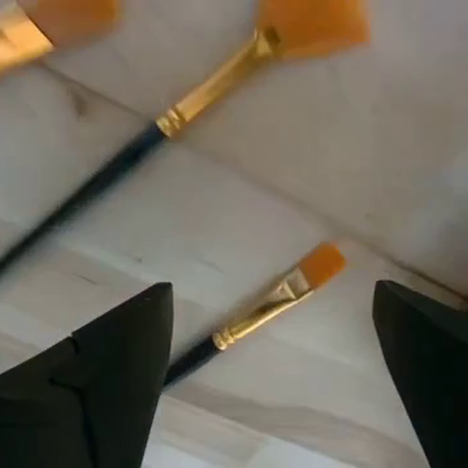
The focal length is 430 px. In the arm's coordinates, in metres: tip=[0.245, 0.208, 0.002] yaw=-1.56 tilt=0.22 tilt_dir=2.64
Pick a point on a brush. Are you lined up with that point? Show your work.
Brush: pixel (272, 306)
Where the gripper would land: (285, 275)
Gap right in the image ≈ -0.003 m
Gap up in the image ≈ -0.011 m
Image right, in the arm's axes = (cos(yaw), sin(yaw)) = (cos(-1.56), sin(-1.56)) = (0.011, -1.000)
Image up, in the arm's axes = (-sin(yaw), cos(yaw)) = (1.000, 0.011)
Move = gap right × image right + gap up × image up = -0.003 × (0.011, -1.000) + (-0.011) × (1.000, 0.011) = (-0.011, 0.003) m
Target = tip + move = (0.245, 0.208) + (-0.011, 0.003) = (0.234, 0.211) m
Distance to move = √((-0.011)² + 0.003²) = 0.011 m
Lined up (within 0.02 m)? 0.011 < 0.02, so yes
